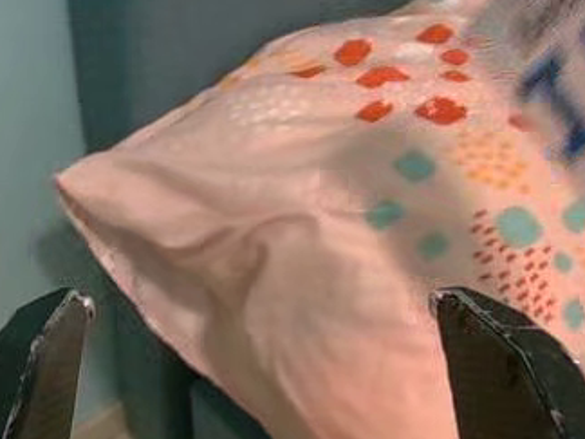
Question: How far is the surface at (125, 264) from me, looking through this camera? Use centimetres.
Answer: approximately 56.9cm

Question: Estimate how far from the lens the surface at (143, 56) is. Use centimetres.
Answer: approximately 53.8cm

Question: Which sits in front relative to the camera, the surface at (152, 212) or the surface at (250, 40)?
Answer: the surface at (152, 212)

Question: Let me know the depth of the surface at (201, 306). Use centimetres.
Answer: approximately 55.8cm

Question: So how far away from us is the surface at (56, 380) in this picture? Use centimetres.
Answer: approximately 9.4cm

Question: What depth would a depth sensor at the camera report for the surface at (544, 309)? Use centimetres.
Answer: approximately 45.3cm

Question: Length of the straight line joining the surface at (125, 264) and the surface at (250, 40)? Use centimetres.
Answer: approximately 21.0cm

